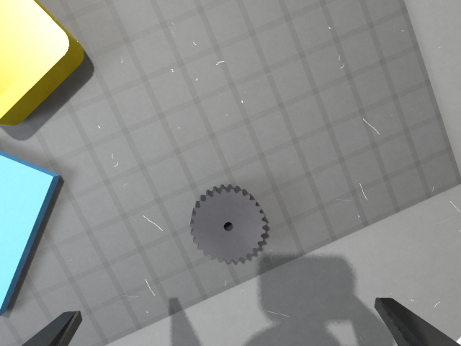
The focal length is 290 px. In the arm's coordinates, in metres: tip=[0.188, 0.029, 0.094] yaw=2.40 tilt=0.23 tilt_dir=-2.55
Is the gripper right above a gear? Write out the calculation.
Gear: at (229, 235)
Spot straight below the gripper: (221, 244)
Offset right in the picture ≈ 0.005 m
Offset up in the picture ≈ 0.005 m
Picture right, in the arm's axes = (cos(yaw), sin(yaw)) = (cos(2.40), sin(2.40)) = (-0.737, 0.675)
Picture up, in the arm's axes = (-sin(yaw), cos(yaw)) = (-0.675, -0.737)
Move = offset right × picture right + offset up × picture up = 0.005 × (-0.737, 0.675) + 0.005 × (-0.675, -0.737) = (-0.007, 0.000) m
Target = tip + move = (0.188, 0.029) + (-0.007, 0.000) = (0.181, 0.029) m
Distance to move = √((-0.007)² + 0.000²) = 0.007 m
Lined up (within 0.02 m)? 0.007 < 0.02, so yes
